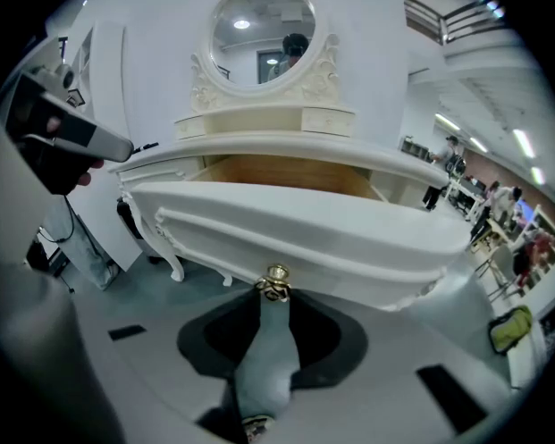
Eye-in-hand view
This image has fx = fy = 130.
Operator: What's nearer the camera in this picture, the point at 213,283 or the point at 232,125?
Robot: The point at 232,125
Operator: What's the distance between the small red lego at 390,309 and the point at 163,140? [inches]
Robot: I can't find the small red lego in this picture.
Operator: how far apart the point at 201,171 and the point at 258,107
[inches]
Robot: About 13.4 inches
Operator: Give a pixel on the brass knob, and its distance along the optical axis in inches.
Robot: 275,283, 3.9 inches
